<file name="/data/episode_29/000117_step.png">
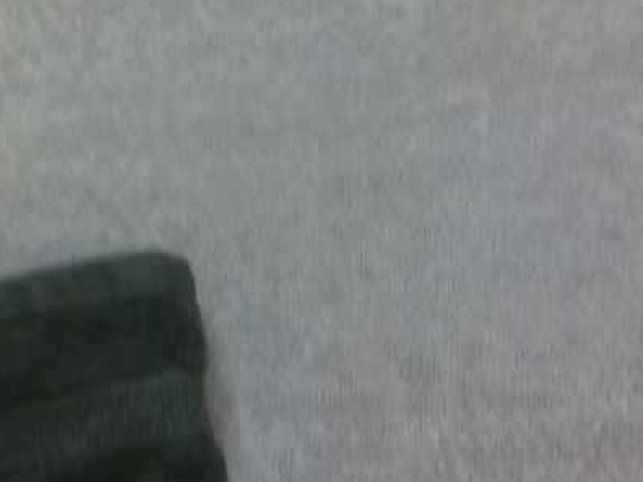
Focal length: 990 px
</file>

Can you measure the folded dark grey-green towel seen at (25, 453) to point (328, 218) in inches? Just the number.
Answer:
5.6
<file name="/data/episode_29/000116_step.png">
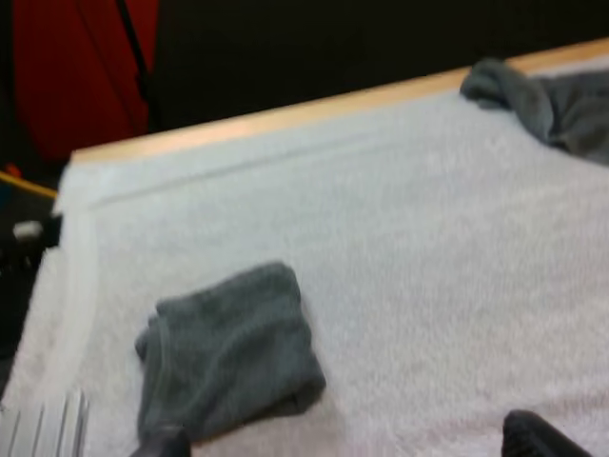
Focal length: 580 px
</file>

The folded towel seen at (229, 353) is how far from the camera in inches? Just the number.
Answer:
17.9
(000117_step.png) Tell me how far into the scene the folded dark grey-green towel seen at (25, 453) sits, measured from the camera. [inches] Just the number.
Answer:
12.7
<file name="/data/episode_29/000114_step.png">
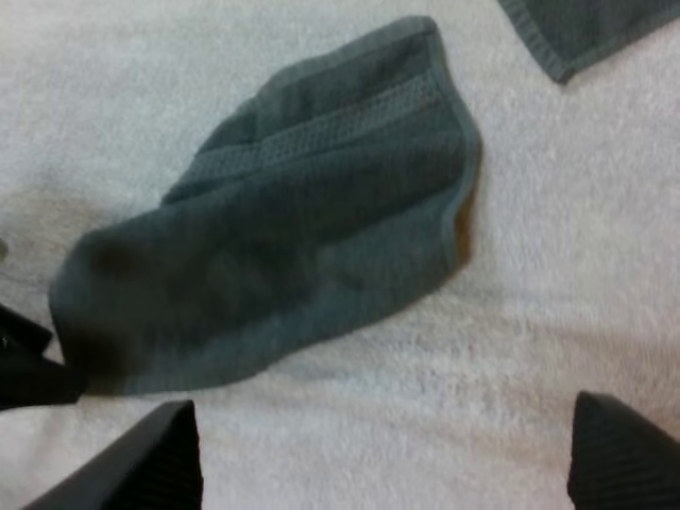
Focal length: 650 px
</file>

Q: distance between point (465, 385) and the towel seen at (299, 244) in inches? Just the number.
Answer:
5.5
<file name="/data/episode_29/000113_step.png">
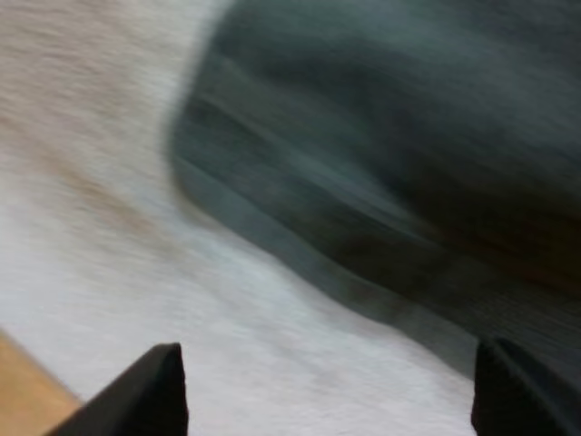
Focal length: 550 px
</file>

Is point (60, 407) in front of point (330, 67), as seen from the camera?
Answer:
no
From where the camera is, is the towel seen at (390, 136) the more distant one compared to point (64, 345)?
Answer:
no
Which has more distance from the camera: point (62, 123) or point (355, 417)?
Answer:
point (62, 123)
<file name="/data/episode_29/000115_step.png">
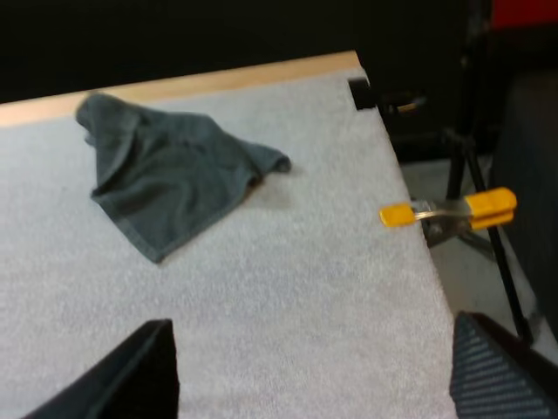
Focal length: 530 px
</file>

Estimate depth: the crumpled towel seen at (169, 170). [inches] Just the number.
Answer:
25.5
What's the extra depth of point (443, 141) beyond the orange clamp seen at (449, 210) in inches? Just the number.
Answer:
27.9
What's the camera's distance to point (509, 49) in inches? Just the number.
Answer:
53.7
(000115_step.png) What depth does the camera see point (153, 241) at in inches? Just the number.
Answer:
22.8
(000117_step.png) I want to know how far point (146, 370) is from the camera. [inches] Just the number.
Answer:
13.2
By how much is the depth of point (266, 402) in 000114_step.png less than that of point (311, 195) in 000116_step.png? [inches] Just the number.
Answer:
6.7
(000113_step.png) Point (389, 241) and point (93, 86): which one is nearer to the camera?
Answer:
point (389, 241)
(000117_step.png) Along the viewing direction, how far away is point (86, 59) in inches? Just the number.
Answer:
15.4
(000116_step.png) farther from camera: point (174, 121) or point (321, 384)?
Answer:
point (174, 121)
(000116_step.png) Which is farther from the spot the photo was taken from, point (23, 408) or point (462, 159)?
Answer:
point (462, 159)
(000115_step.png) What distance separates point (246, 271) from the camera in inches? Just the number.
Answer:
21.5
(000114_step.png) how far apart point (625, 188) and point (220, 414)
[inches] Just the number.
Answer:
11.9
